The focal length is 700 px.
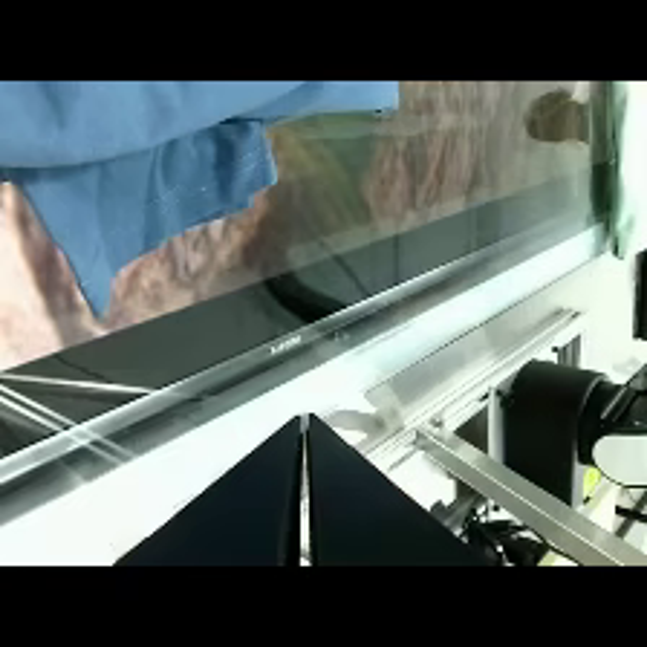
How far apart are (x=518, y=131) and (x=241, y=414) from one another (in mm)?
422

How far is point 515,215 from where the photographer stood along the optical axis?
2.298 feet

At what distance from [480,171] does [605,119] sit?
26.3 cm

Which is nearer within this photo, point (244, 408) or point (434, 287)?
point (244, 408)

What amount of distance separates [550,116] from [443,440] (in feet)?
1.24

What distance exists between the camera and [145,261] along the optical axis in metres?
0.39

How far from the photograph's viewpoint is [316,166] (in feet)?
1.56

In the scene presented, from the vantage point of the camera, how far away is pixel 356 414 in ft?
1.73

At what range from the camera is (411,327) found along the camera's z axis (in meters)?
0.57

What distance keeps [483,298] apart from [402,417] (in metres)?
0.15

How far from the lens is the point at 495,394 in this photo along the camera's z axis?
0.65 metres

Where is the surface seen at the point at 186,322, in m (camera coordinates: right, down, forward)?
(-0.070, -0.007, 0.420)

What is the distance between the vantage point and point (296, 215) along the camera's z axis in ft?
1.55

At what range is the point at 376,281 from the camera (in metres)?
0.55

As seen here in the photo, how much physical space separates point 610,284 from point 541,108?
13.00 inches

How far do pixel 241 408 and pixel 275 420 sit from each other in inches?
1.35

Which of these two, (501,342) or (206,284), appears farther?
(501,342)

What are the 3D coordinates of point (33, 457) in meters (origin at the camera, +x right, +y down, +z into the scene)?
(-0.138, 0.064, 0.358)

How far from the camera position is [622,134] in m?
0.77

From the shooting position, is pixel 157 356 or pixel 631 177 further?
pixel 631 177

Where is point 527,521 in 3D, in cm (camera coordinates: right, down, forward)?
(14.9, 12.4, 45.8)
